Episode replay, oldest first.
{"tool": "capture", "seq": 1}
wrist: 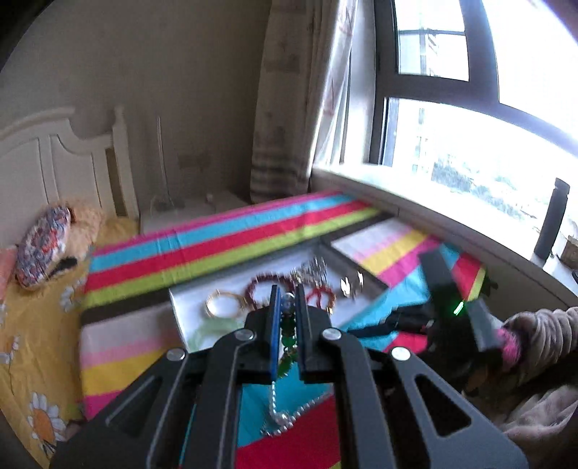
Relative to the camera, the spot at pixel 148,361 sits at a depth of 0.21m.
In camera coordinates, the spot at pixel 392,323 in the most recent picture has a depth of 0.23m.
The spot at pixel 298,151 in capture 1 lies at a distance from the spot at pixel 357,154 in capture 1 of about 0.35m.
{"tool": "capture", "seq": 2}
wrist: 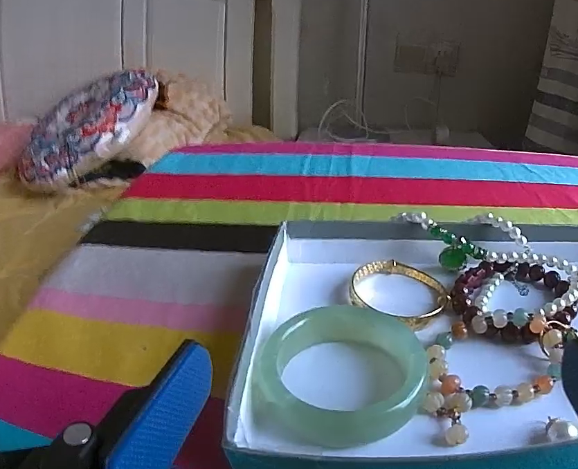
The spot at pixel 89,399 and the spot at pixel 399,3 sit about 1.13m from each other.
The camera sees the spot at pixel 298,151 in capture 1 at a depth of 0.89m.
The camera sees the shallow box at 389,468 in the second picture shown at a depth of 0.13m.
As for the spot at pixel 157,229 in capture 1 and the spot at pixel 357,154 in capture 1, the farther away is the spot at pixel 357,154 in capture 1.
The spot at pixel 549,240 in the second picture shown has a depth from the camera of 0.26m.
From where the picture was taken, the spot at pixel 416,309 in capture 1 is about 0.23m away.
